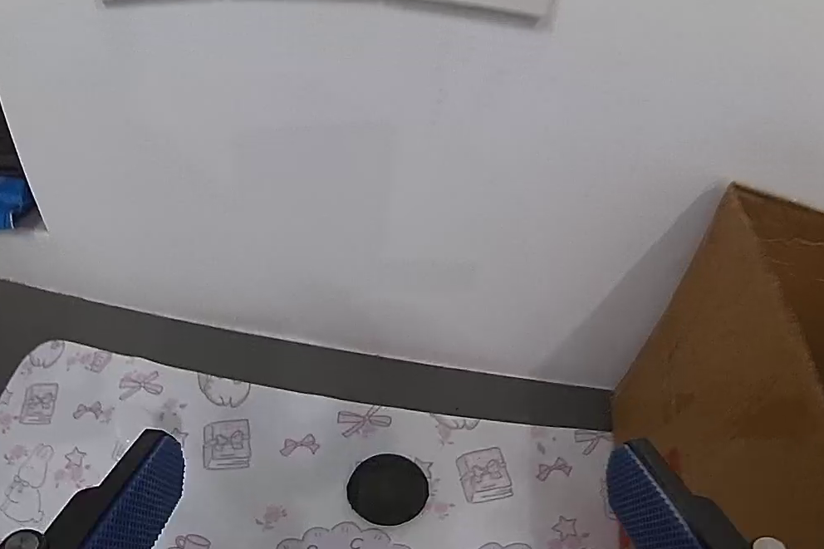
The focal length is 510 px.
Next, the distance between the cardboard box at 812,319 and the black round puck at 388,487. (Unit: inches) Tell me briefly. Best guess: 13.7 inches.
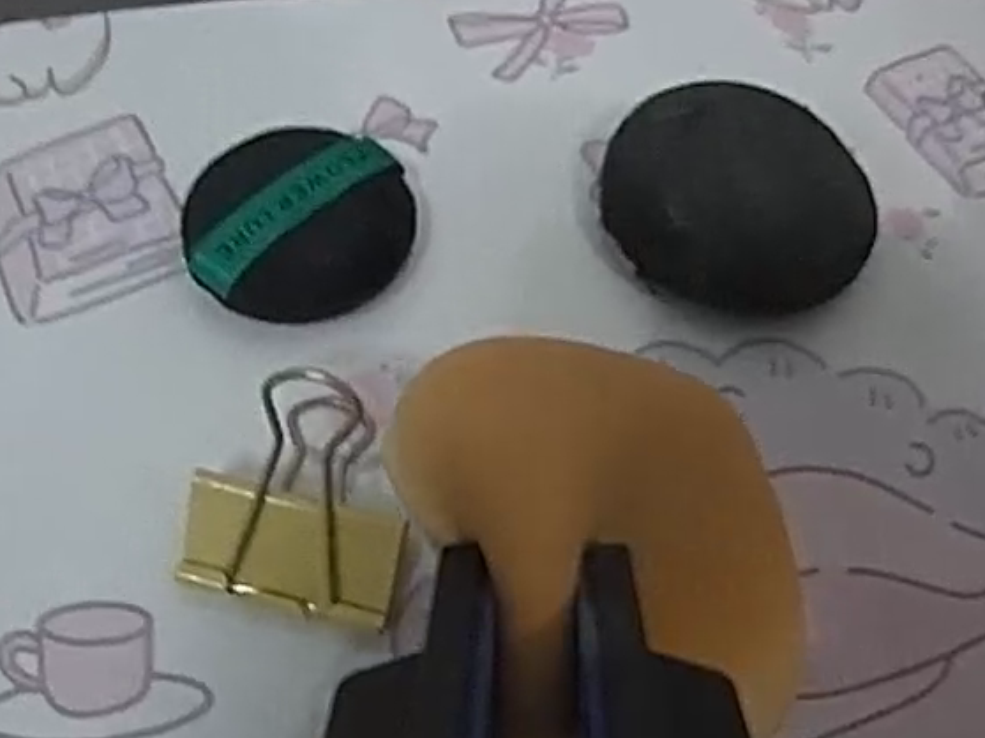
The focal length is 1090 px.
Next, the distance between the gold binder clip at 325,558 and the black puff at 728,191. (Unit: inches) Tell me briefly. Best guess: 3.8 inches.
